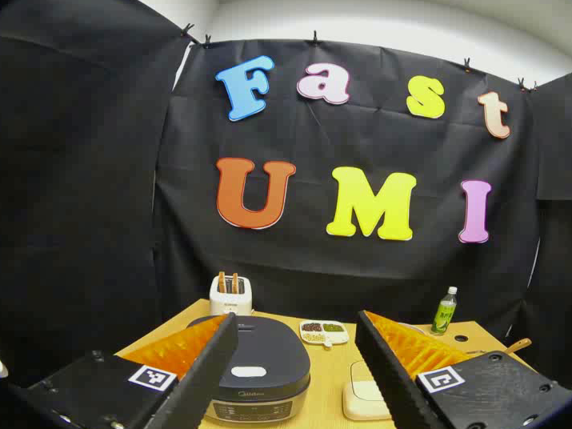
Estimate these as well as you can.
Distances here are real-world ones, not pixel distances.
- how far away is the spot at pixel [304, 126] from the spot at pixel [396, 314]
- 99.1 centimeters or so.
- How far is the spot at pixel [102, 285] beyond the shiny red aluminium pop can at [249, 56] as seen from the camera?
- There isn't a shiny red aluminium pop can in this view.
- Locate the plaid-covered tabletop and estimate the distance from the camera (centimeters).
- There isn't a plaid-covered tabletop in this view.
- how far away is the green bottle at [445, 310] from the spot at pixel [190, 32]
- It comes to 183.4 centimeters.
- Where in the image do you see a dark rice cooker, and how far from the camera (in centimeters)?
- [257, 374], 29.8 centimeters
